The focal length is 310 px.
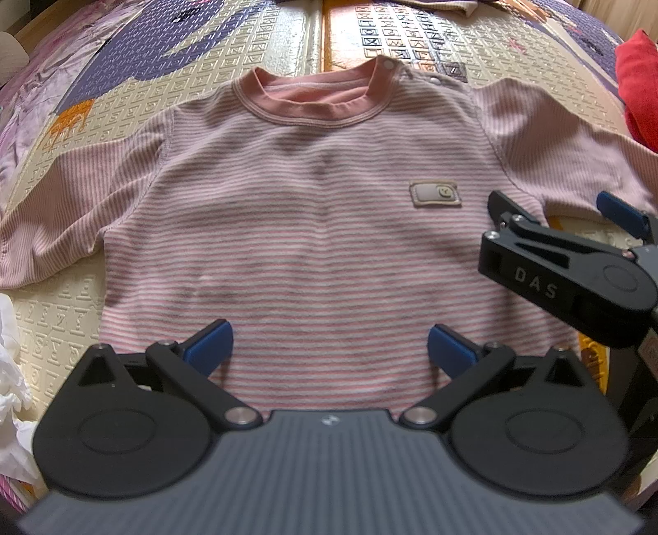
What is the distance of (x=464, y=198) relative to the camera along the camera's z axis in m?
0.18

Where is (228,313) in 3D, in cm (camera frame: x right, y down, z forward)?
(-5.3, 3.1, 15.6)

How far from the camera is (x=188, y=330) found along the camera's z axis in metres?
0.15

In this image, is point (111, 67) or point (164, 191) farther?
point (111, 67)

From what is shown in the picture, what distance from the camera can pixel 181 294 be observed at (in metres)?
0.16

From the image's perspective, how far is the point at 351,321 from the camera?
0.15 m

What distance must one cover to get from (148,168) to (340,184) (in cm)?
14.6

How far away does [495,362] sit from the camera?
79 millimetres

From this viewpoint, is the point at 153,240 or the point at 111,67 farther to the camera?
the point at 111,67

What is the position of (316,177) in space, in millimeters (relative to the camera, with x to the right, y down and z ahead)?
(-7, -49, 191)

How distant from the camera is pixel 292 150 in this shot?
198mm

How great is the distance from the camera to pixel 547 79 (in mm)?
235

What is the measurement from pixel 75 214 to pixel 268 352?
0.20 m

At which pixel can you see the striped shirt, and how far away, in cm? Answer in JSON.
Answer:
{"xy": [313, 214], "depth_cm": 18.2}

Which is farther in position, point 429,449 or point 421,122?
point 421,122

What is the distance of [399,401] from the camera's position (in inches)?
5.39

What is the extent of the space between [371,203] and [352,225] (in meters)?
0.02

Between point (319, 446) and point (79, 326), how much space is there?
0.20 m
